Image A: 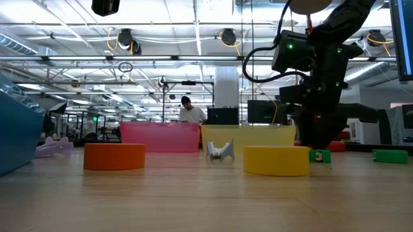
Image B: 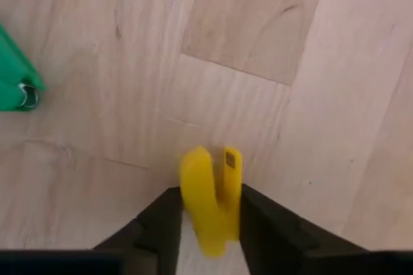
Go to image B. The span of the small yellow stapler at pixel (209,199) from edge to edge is 2 cm.
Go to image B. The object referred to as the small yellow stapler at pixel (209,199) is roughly 4 cm long.
